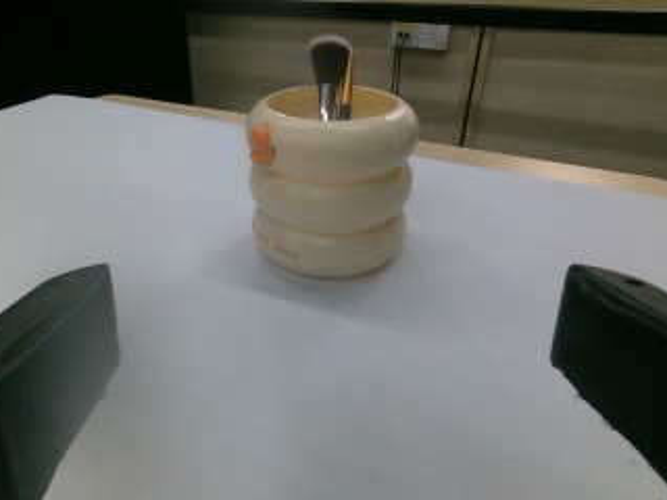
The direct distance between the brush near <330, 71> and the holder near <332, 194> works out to 9.0 centimeters.
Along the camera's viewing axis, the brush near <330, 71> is 28.6 centimeters out.
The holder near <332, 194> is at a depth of 24.9 centimeters.
